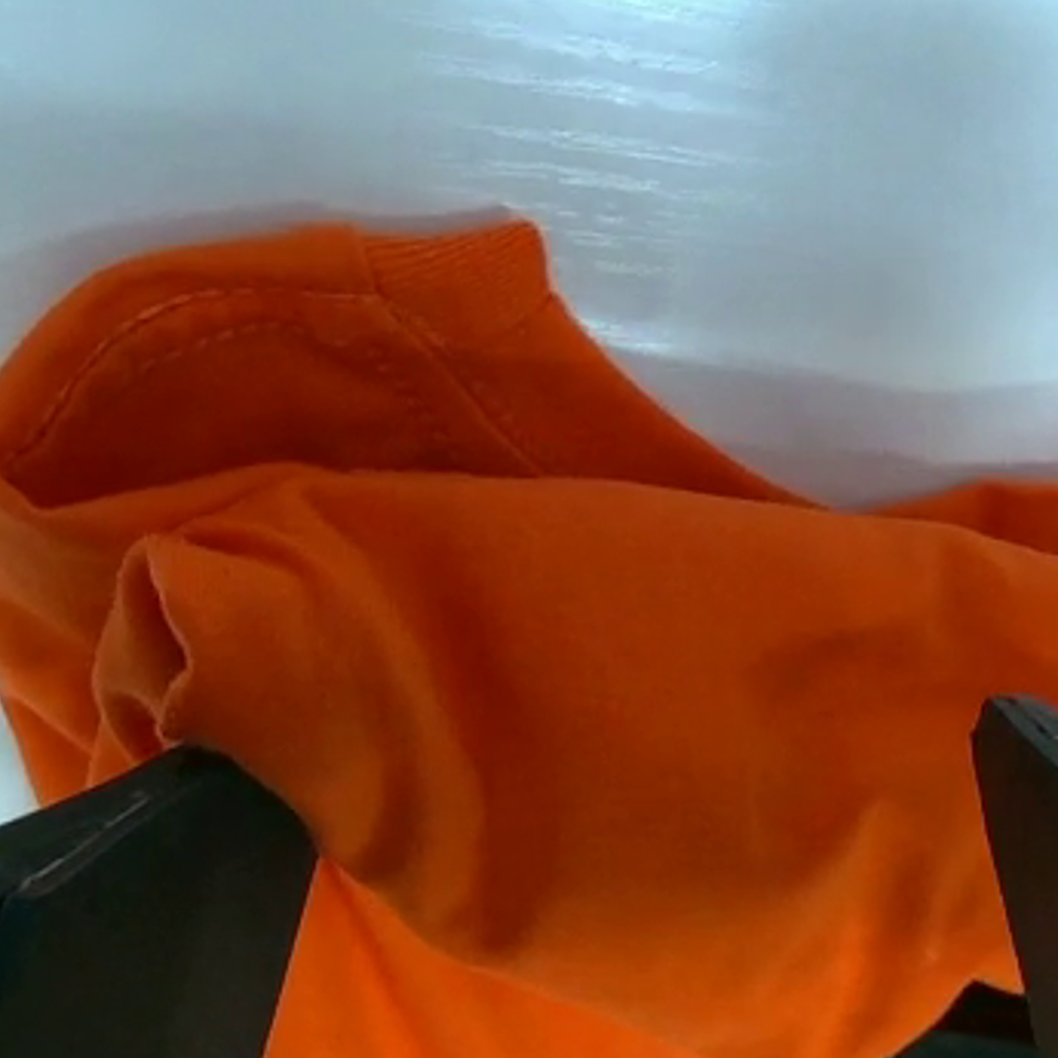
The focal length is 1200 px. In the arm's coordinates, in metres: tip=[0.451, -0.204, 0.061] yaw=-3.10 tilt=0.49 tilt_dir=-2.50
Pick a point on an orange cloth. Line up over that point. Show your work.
Orange cloth: pixel (608, 716)
Going straight down, the gripper lands at: (648, 712)
Gap right in the picture ≈ -0.008 m
Gap up in the picture ≈ 0.006 m
Picture right, in the arm's axes = (cos(yaw), sin(yaw)) = (cos(-3.10), sin(-3.10)) = (-0.999, -0.042)
Picture up, in the arm's axes = (-sin(yaw), cos(yaw)) = (0.042, -0.999)
Move = gap right × picture right + gap up × picture up = -0.008 × (-0.999, -0.042) + 0.006 × (0.042, -0.999) = (0.008, -0.006) m
Goal = tip + move = (0.451, -0.204) + (0.008, -0.006) = (0.459, -0.210) m
Length of the move = √(0.008² + (-0.006)²) = 0.010 m
Lined up to begin with (within 0.02 m)? 0.010 < 0.02, so yes
